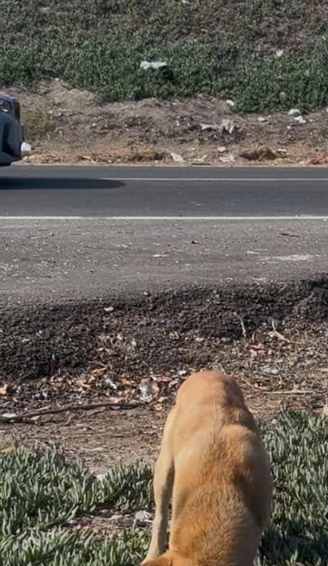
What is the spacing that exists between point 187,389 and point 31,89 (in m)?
18.9

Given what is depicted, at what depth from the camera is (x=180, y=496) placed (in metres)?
4.01

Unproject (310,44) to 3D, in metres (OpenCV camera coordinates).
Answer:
(3.66, -5.96, 27.38)

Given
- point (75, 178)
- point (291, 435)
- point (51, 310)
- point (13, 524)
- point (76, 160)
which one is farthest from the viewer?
point (76, 160)

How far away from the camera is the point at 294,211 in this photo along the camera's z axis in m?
12.8

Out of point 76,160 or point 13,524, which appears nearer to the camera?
point 13,524

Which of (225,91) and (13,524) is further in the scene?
(225,91)

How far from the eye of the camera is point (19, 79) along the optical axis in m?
23.4

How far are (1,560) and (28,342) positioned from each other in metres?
3.20

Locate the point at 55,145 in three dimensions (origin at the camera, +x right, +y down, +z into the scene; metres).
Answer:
(-2.02, -2.55, 20.38)

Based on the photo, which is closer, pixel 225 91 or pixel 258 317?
pixel 258 317

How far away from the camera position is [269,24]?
93.4ft

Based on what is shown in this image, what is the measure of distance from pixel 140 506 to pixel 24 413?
169 centimetres

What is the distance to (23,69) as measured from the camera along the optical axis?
77.5ft

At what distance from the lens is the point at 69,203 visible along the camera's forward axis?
12982mm

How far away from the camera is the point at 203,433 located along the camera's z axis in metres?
4.25

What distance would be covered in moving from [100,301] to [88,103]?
14733mm

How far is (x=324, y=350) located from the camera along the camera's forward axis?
26.0 ft

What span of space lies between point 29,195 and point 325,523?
9.33 metres

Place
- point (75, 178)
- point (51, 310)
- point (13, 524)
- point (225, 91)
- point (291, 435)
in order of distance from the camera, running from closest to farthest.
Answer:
1. point (13, 524)
2. point (291, 435)
3. point (51, 310)
4. point (75, 178)
5. point (225, 91)

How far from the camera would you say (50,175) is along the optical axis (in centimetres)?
1623

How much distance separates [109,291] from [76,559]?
165 inches

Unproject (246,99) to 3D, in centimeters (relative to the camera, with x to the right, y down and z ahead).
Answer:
(172, -382, 2281)
